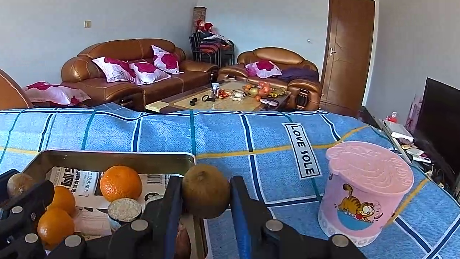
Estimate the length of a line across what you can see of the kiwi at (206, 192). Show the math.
True span ~ 2.8 cm
Edges: (206, 164), (206, 218)
Apparent span = 218 - 164 = 54 px
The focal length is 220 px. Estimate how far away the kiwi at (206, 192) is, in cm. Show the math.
Distance = focal length * true span / apparent span = 220 * 2.8 / 54 = 11.4 cm
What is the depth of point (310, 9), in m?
3.312
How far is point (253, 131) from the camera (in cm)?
31.3
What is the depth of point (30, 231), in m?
0.078
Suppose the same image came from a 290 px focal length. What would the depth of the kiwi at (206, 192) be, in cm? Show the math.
Distance = focal length * true span / apparent span = 290 * 2.8 / 54 = 15.0 cm
